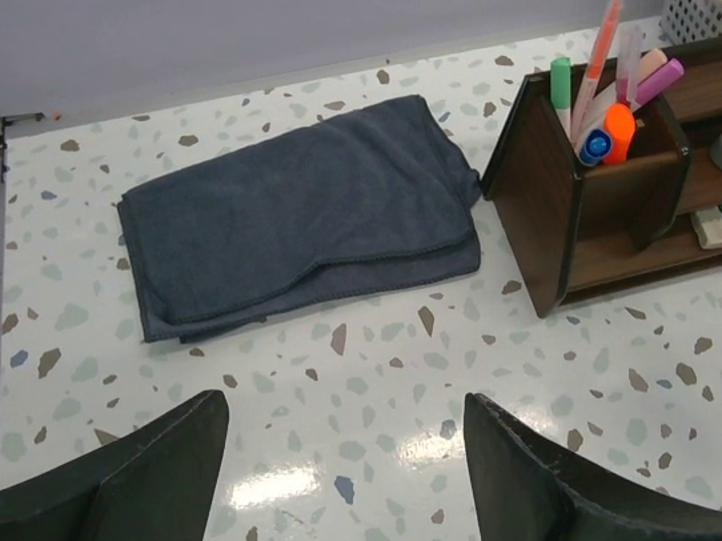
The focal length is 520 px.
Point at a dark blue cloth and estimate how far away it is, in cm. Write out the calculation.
Location: (351, 205)
Edges: (131, 258), (477, 175)
Size in pixels = sqrt((477 - 131)**2 + (258 - 175)**2) = 356 px
Physical size ~ 31.3 cm
Depth = focal length * physical size / size in pixels = 520 * 31.3 / 356 = 45.7 cm
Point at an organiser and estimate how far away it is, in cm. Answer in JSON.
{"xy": [601, 229], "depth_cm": 40.8}
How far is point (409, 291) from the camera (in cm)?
44.2
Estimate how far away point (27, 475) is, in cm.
38.8
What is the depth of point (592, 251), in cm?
40.2
